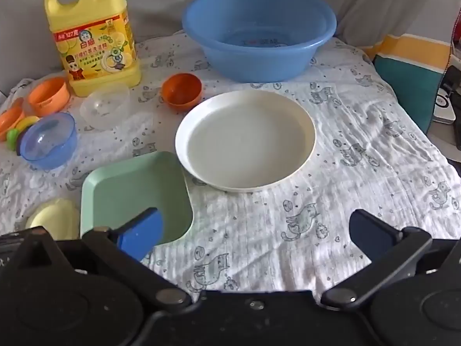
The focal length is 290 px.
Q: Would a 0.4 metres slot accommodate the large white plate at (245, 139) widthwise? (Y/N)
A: Y.
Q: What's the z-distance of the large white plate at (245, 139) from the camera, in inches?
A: Around 15.9 inches.
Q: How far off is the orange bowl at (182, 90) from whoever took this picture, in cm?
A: The camera is 46.2 centimetres from the orange bowl at (182, 90).
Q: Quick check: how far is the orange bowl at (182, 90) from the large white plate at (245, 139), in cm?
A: I'd say 14.5 centimetres.
